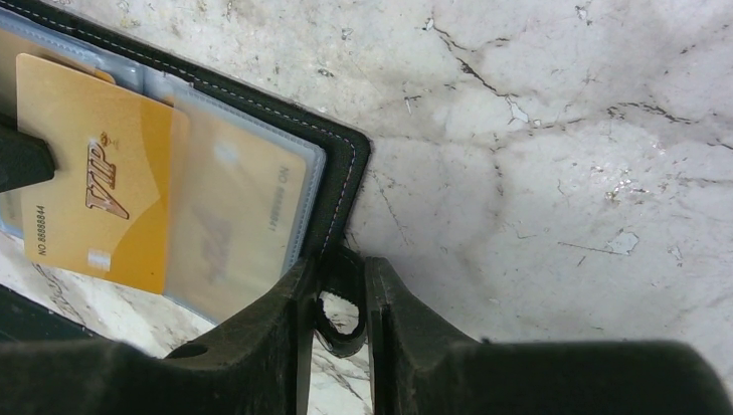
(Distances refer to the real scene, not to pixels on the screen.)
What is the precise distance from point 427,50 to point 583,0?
37 mm

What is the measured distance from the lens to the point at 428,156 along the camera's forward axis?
12.7cm

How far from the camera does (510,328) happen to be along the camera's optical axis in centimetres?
14.8

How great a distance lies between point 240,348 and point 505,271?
0.093 metres

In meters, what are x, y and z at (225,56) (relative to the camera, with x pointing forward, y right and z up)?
(0.129, -0.042, 0.045)

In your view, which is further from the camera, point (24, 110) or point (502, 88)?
point (24, 110)

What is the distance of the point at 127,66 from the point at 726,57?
0.521ft

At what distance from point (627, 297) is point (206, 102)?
0.140 m

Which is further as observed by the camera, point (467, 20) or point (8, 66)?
point (8, 66)

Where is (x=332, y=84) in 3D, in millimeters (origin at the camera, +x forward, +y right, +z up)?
(125, -10, 35)

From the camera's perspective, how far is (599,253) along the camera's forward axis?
0.127 m

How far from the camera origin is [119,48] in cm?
13.3

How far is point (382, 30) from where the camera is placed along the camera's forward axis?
0.114m

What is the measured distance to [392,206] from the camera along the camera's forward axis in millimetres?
138

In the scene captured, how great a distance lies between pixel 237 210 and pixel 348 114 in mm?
51

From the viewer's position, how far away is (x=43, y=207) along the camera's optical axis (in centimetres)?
16.0

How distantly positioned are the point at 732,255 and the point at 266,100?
137mm

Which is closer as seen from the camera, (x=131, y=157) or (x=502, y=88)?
(x=502, y=88)

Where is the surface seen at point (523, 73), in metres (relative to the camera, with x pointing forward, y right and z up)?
(0.110, 0.039, 0.034)

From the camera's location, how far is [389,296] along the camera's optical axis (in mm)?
104

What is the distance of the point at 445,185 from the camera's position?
0.426ft
